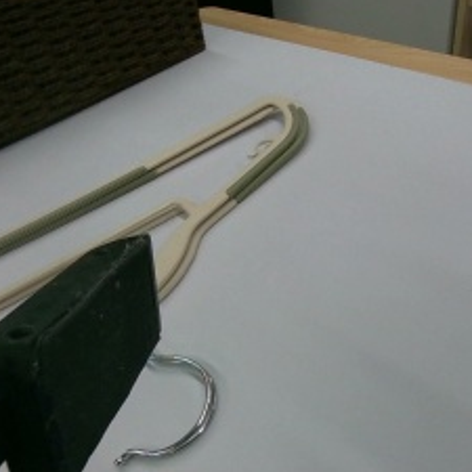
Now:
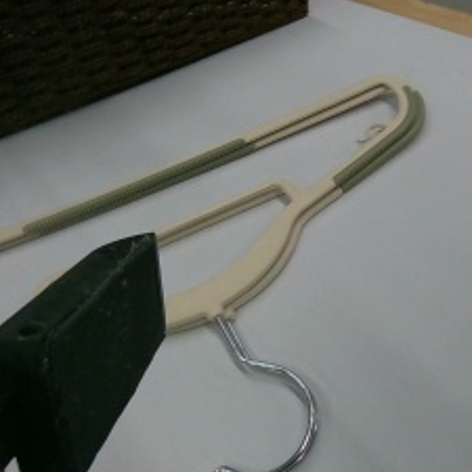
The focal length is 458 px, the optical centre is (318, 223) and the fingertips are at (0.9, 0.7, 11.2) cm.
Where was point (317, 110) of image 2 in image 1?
[213, 133]
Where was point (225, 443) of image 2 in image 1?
[132, 430]
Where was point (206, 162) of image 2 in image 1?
[111, 191]
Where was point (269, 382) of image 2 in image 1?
[171, 373]
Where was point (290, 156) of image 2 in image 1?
[188, 177]
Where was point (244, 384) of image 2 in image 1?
[149, 378]
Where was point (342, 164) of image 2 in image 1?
[235, 178]
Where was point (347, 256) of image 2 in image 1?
[241, 257]
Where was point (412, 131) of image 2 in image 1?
[297, 142]
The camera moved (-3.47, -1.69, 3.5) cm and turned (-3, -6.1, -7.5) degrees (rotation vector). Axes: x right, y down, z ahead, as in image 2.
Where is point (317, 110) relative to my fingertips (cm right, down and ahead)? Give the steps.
Same point in image 1: (213, 133)
Lens distortion: small
Corrected for the turn = (213, 133) rotated by (3, 6.1, 7.5) degrees = (276, 100)
Disparity in x = 276 - 317 = -41 px
Pixels from centre = 276 - 318 = -42 px
Depth = (focal length · move right - pixels from centre · move ahead) / disparity = (458 · (-3.47) - (-42) · 3.5) / (-41) = (-1589.26 - (-147)) / (-41) = -1442.26 / (-41) = 35.2 cm
Right of the camera = (x - centre x) · depth / focal length = (317 - 318) · 35.2 / 458 = -0.1 cm
Down from the camera = (y - centre y) · depth / focal length = (110 - 223) · 35.2 / 458 = -8.7 cm
Offset = (right, down, depth) - fingertips = (-0.1, -8.7, 35.2) - (0.9, 0.7, 11.2) = (-1.0, -9.4, 24.0) cm
Between the fingers? no
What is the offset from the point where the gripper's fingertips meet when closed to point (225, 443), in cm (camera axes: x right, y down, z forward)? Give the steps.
Same point in image 1: (132, 430)
Lens distortion: small
Corrected for the turn = (132, 430) rotated by (3, 6.1, 7.5) degrees = (168, 373)
Disparity in y = 373 - 443 = -70 px
Pixels from centre = 373 - 223 = 150 px
Depth = (focal length · move down - pixels from centre · move ahead) / disparity = (458 · (-1.69) - 150 · 3.5) / (-70) = (-774.02 - 525) / (-70) = -1299.02 / (-70) = 18.6 cm
Right of the camera = (x - centre x) · depth / focal length = (225 - 318) · 18.6 / 458 = -3.8 cm
Down from the camera = (y - centre y) · depth / focal length = (443 - 223) · 18.6 / 458 = 8.9 cm
Offset = (right, down, depth) - fingertips = (-3.8, 8.9, 18.6) - (0.9, 0.7, 11.2) = (-4.7, 8.2, 7.4) cm
Between the fingers? no
